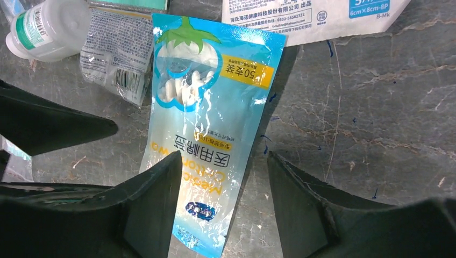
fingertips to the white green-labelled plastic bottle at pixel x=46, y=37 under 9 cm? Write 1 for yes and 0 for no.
0
